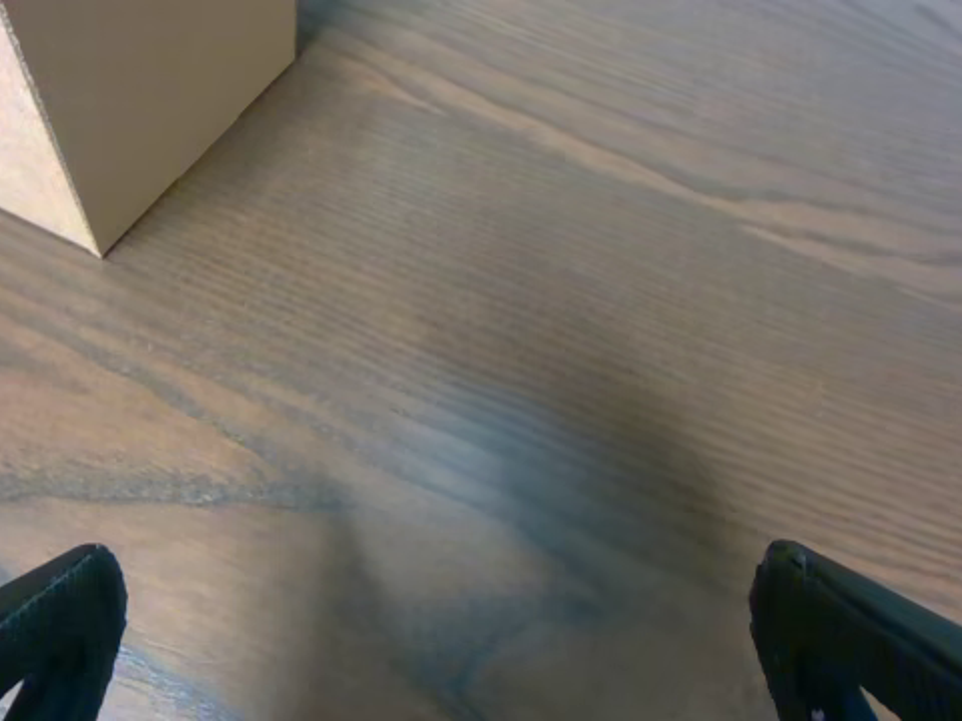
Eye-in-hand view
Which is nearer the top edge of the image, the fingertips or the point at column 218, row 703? The fingertips are closer to the top edge than the point at column 218, row 703.
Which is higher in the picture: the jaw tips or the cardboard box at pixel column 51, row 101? In the picture, the cardboard box at pixel column 51, row 101 appears higher than the jaw tips.
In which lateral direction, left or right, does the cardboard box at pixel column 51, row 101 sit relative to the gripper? Left, no doubt.
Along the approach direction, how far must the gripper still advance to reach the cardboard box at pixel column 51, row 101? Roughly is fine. Estimated 0.11 meters.
